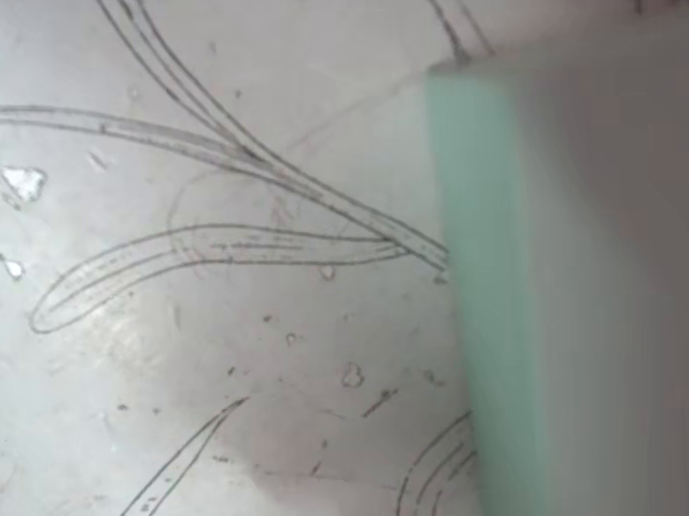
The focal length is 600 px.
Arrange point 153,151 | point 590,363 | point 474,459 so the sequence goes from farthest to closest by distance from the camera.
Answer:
point 474,459, point 153,151, point 590,363

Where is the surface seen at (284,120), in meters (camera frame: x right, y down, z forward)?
(-0.010, -0.020, 0.097)

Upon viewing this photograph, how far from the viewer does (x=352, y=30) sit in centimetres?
9.6

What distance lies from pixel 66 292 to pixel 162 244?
19 millimetres

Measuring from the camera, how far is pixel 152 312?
0.335 feet

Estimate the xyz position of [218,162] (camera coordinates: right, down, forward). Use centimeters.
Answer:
(-2.1, -1.4, 9.8)

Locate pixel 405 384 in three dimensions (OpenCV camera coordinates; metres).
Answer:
(0.011, 0.022, 0.111)

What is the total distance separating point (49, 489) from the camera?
108 millimetres

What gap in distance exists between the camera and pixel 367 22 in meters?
0.10

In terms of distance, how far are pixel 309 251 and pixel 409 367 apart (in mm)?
28

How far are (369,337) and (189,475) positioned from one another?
43mm

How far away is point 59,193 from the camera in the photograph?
0.10 m

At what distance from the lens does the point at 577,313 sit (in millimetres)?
70

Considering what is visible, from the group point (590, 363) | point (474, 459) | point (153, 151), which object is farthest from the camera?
point (474, 459)

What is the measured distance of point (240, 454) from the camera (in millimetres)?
111

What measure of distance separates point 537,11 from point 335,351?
0.06 meters

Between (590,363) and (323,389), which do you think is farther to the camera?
(323,389)

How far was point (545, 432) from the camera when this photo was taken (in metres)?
0.07

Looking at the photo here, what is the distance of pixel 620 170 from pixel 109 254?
7.6cm

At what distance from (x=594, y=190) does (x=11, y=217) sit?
0.283 feet

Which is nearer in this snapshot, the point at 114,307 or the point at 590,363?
the point at 590,363

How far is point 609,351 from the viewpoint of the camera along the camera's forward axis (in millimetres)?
72
